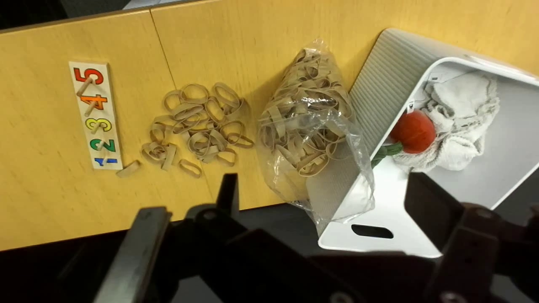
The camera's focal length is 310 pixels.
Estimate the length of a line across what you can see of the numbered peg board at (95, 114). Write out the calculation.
Physical size ≈ 5.6 cm
Edges: (80, 117), (114, 112)
Size in the image = sqrt((114 - 80)^2 + (117 - 112)^2) = 34 px
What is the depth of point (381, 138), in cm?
43.0
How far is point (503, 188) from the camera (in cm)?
55.5
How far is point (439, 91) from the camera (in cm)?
52.3
